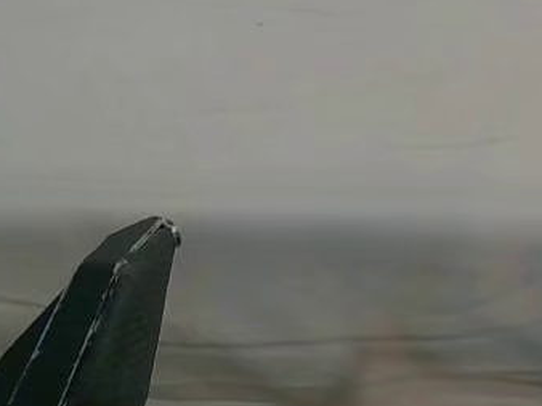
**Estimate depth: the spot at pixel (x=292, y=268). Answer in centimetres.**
~20.6cm.

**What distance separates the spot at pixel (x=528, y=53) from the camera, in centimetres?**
~23.7cm.

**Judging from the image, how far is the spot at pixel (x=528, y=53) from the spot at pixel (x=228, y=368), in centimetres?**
~15.9cm.

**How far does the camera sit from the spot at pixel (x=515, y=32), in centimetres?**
~24.6cm.

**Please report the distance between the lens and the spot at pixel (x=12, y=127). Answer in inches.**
~8.5in.

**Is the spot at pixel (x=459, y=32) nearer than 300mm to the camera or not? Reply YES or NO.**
YES.

